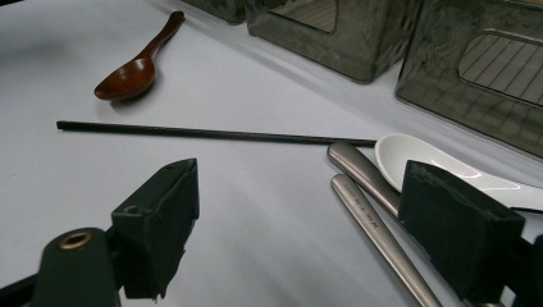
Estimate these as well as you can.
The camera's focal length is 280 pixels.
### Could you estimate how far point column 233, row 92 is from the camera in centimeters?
22.7 cm

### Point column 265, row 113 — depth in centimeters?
20.7 cm

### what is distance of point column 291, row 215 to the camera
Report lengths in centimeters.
14.9 cm

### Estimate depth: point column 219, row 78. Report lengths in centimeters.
24.3 cm

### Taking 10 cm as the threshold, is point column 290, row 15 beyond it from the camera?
yes

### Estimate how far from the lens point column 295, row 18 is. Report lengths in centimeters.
23.5 cm

